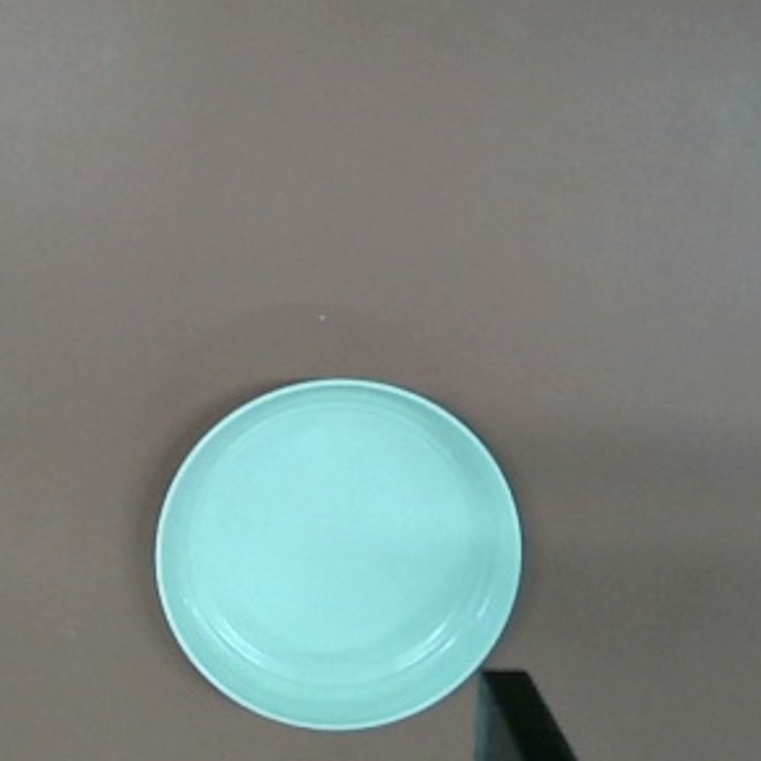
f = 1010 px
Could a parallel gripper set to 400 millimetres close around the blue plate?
yes
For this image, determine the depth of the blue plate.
565 millimetres
